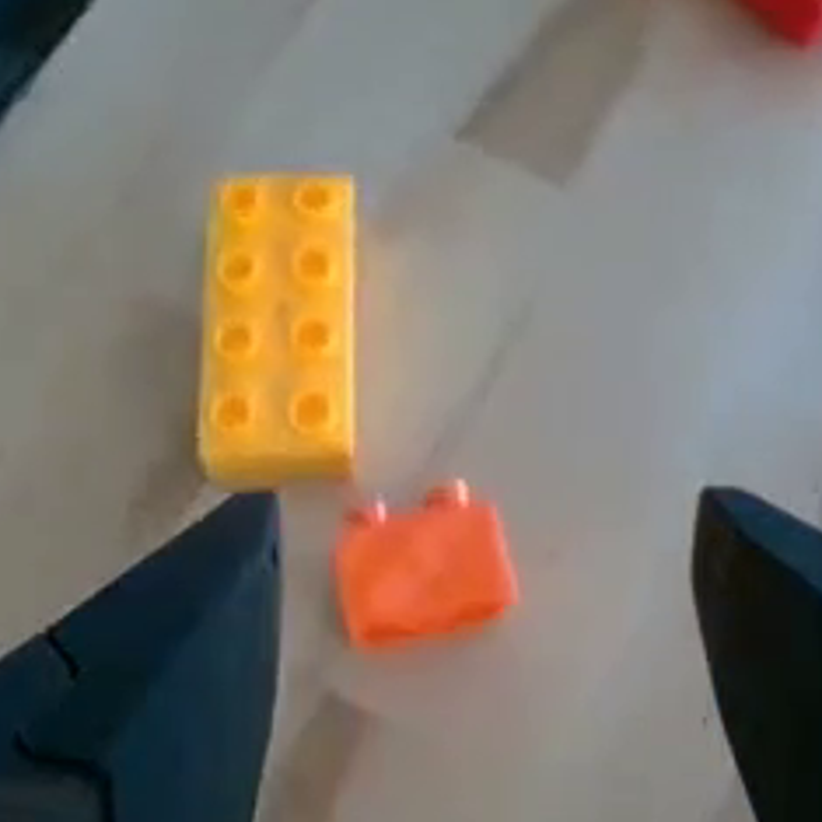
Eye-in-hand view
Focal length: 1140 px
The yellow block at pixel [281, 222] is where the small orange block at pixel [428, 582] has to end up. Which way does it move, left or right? Left.
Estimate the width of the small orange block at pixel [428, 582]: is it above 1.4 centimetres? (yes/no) Yes.
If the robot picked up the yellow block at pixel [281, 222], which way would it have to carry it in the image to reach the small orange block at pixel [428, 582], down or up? Down.
